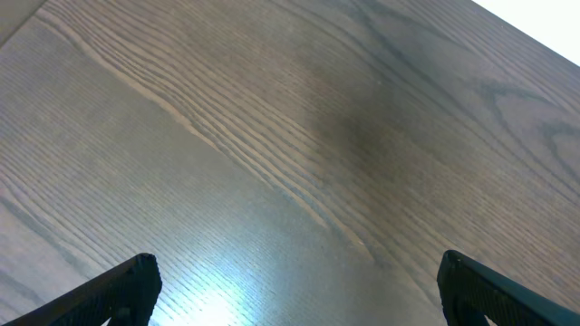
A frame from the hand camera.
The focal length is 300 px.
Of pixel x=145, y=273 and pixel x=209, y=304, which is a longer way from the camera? pixel x=209, y=304
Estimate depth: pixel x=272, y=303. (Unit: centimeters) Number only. 31
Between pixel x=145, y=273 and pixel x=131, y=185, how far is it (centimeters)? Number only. 27
